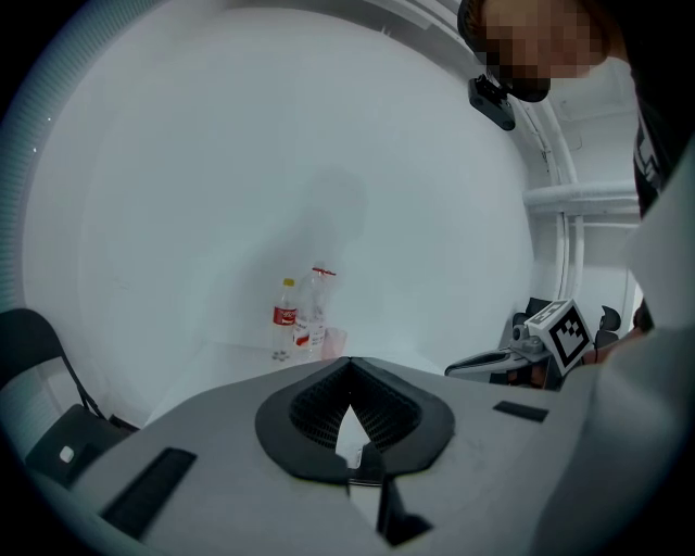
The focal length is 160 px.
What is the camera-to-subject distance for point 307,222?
456 millimetres

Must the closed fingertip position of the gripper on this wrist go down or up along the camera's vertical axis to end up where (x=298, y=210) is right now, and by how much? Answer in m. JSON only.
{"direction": "up", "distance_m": 0.248}

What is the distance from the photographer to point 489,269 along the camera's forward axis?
790 mm

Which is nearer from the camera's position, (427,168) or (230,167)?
(230,167)

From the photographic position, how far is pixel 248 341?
0.45m

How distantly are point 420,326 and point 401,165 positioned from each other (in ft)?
2.14

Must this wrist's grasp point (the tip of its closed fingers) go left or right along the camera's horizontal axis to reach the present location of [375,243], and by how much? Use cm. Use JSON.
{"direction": "right", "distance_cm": 8.3}

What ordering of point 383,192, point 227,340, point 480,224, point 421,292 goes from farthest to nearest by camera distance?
point 480,224 > point 421,292 > point 383,192 > point 227,340

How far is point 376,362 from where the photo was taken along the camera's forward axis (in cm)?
10.0

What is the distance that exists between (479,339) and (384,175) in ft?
3.60

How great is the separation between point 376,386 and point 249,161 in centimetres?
57.7

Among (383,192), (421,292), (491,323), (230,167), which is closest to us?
(230,167)

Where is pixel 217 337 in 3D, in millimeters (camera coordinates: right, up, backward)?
(-403, -186, -413)

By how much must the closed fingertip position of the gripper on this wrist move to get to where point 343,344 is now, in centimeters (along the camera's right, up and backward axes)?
(-2.1, -16.6, -40.1)

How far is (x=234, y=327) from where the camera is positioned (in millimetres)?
426

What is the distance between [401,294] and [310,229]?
39.6 centimetres

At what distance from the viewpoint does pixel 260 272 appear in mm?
431

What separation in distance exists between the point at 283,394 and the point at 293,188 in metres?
0.50

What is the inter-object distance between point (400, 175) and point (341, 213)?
0.28m

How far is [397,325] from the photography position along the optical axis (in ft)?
2.00

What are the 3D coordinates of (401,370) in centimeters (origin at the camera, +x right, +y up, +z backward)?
(3.1, -5.4, -8.5)

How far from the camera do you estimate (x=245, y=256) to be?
0.41m

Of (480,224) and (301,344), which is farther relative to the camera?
(480,224)

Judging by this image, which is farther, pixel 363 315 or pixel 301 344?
pixel 363 315

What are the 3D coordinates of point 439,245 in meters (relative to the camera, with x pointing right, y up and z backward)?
(0.383, 0.132, -0.628)

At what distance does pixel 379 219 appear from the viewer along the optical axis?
1.731ft

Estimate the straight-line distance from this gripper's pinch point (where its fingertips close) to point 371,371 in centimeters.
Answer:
2.5
